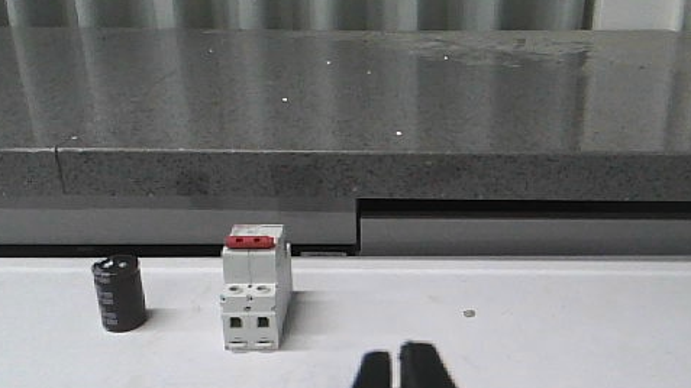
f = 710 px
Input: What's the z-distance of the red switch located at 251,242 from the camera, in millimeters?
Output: It's about 462 millimeters away.
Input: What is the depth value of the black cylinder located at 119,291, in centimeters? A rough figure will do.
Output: Estimated at 48 centimeters.
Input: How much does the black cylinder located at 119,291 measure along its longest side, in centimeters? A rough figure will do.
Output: I'd say 5 centimeters.
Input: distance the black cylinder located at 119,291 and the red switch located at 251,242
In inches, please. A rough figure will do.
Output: I'd say 4 inches.
